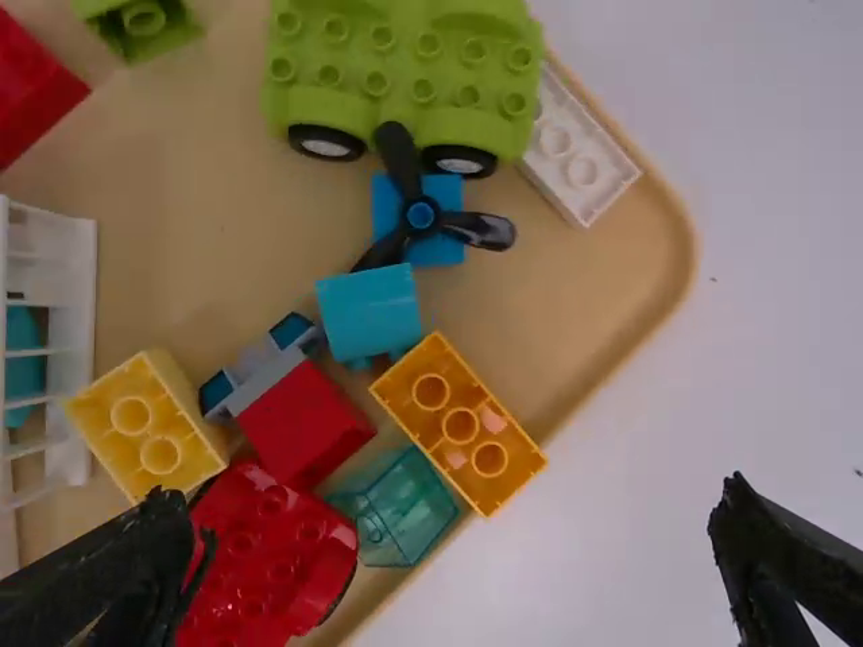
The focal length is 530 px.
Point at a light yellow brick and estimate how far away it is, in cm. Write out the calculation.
Pixel: (144, 429)
Edge pixels: (111, 371), (188, 490)
Apparent size = √((188 − 111)² + (490 − 371)²) = 142 px
True size ≈ 4.7 cm
Distance from the camera = focal length × true size ÷ apparent size = 530 × 4.7 ÷ 142 = 17.5 cm
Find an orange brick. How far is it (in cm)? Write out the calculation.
Pixel: (460, 422)
Edge pixels: (400, 359), (517, 490)
Apparent size = √((517 − 400)² + (490 − 359)²) = 176 px
True size ≈ 6.4 cm
Distance from the camera = focal length × true size ÷ apparent size = 530 × 6.4 ÷ 176 = 19.3 cm
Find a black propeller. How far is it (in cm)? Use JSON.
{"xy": [420, 214], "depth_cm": 17.9}
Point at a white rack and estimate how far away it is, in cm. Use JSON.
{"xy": [76, 345], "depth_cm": 18.8}
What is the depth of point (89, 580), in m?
0.069
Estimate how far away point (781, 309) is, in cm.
22.7
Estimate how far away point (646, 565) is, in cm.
22.2
